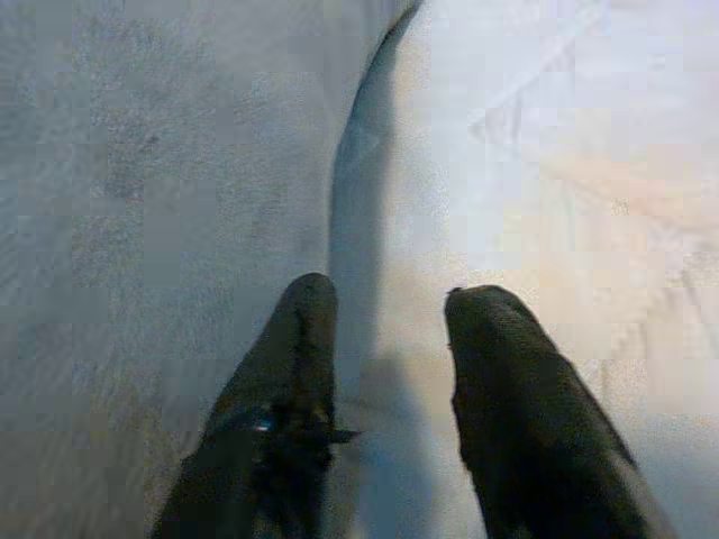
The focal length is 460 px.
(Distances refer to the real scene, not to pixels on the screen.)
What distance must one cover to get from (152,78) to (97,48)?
0.011 meters

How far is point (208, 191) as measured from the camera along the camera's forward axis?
0.352 feet

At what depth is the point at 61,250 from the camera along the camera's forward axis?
81 millimetres

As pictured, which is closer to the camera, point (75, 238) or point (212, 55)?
point (75, 238)

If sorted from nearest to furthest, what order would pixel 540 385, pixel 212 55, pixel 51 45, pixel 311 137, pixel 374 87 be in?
1. pixel 540 385
2. pixel 51 45
3. pixel 212 55
4. pixel 311 137
5. pixel 374 87

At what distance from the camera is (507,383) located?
0.225ft

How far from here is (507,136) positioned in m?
0.213

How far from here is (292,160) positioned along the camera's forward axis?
13.5cm

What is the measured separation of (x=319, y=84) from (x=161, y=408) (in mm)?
132

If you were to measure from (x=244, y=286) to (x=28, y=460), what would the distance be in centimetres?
5.0

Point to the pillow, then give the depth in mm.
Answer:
(135, 167), 94 mm

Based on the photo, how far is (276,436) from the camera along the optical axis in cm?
6.5

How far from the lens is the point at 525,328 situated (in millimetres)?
79

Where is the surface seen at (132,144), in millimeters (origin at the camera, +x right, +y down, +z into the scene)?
(-45, -25, 91)

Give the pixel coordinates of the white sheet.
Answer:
[539,167]

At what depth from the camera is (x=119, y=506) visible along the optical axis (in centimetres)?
7.3

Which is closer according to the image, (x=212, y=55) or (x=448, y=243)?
(x=212, y=55)

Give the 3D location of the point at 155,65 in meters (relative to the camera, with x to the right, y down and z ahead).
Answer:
(-0.044, -0.045, 0.100)
